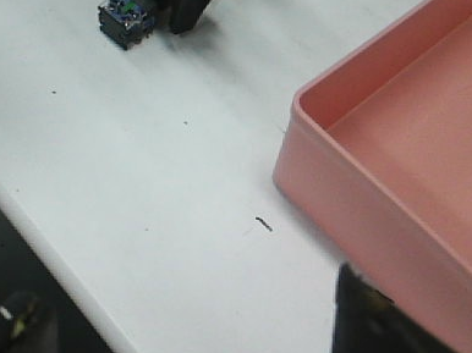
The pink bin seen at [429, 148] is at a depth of 482mm.
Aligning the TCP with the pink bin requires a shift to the right.
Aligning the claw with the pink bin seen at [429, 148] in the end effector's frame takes 193mm to the right and 84mm down.
